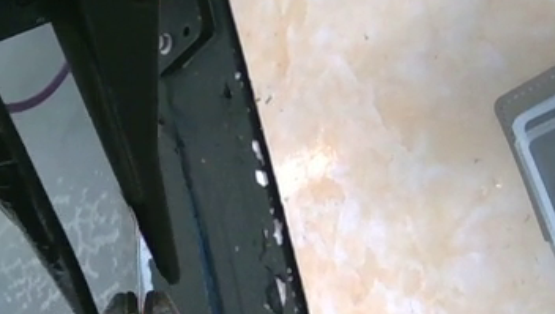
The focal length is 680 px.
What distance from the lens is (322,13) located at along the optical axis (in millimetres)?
359

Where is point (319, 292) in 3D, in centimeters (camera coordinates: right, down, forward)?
(2.0, 6.7, 34.2)

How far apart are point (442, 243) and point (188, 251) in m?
0.168

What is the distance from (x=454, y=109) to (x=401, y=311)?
89 millimetres

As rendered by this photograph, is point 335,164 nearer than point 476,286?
No

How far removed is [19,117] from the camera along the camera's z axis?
1.971 feet

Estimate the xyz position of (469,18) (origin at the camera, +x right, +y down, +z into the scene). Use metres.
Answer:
(0.076, -0.056, 0.299)

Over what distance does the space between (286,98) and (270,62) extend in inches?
0.97

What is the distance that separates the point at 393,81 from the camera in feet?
1.060

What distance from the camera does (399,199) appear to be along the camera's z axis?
315 millimetres

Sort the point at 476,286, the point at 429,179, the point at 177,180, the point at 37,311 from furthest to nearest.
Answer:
the point at 37,311 > the point at 177,180 > the point at 429,179 > the point at 476,286

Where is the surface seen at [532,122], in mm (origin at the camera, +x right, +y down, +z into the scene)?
(90, -12, 265)

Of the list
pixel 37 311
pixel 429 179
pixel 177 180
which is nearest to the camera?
pixel 429 179

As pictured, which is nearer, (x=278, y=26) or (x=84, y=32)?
(x=84, y=32)

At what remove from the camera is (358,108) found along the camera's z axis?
336 mm

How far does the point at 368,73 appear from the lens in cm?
33.4

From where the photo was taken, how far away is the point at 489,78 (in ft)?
0.953

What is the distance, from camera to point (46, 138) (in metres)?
0.564

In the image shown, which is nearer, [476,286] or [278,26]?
[476,286]

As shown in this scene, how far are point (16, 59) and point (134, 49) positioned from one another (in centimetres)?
51.4

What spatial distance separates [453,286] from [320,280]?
0.237 ft

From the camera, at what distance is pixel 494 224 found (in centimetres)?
28.2

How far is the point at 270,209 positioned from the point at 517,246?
0.441 ft
